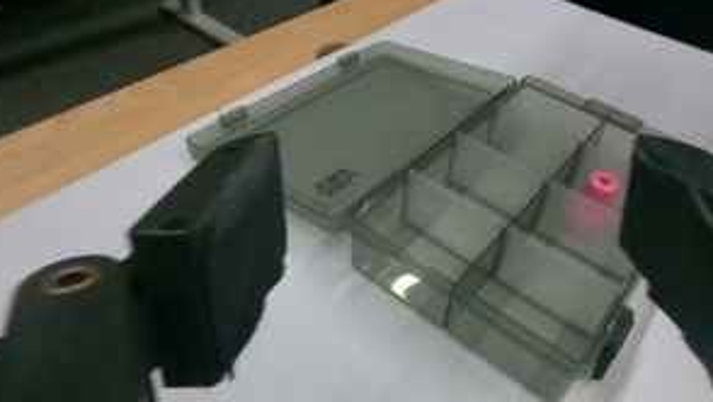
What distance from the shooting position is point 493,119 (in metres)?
0.348

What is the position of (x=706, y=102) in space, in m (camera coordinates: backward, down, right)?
(-0.426, -0.086, 0.308)

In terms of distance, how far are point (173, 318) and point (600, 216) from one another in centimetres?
25.2

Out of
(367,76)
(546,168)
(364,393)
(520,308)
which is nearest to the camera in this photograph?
(364,393)

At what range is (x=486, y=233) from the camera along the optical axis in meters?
0.270

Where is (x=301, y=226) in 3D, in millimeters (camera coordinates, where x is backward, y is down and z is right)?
(-317, 15, -31)

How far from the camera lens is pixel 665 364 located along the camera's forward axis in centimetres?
25.1

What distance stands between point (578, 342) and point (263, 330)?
0.157 meters

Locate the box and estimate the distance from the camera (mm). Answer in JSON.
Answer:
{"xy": [476, 226], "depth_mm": 273}

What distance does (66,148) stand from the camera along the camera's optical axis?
1.276 feet

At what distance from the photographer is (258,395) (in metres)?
0.243

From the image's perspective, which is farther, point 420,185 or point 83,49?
point 83,49

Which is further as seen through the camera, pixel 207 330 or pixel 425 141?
pixel 425 141

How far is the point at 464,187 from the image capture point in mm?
332

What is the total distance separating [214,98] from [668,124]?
1.215ft

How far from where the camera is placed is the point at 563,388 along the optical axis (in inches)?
8.85

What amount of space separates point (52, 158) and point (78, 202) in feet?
0.256

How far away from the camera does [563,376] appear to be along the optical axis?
0.218m
